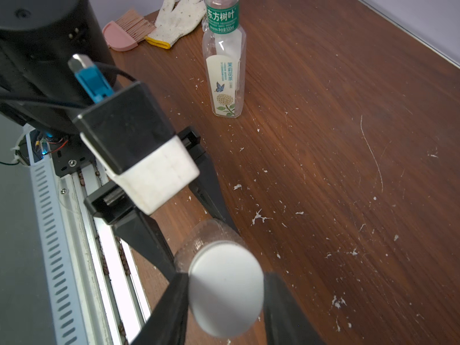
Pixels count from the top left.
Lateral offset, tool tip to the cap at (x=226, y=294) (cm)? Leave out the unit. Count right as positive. +0.4
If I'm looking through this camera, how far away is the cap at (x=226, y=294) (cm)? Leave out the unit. 9.0
